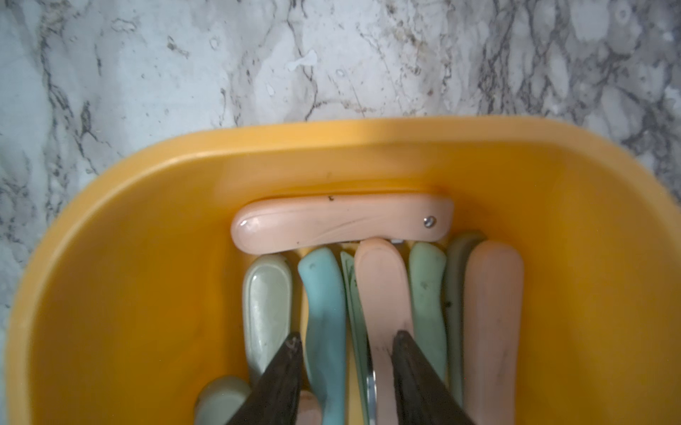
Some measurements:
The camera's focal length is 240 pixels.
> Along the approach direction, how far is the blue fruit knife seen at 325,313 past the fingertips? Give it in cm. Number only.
1.4
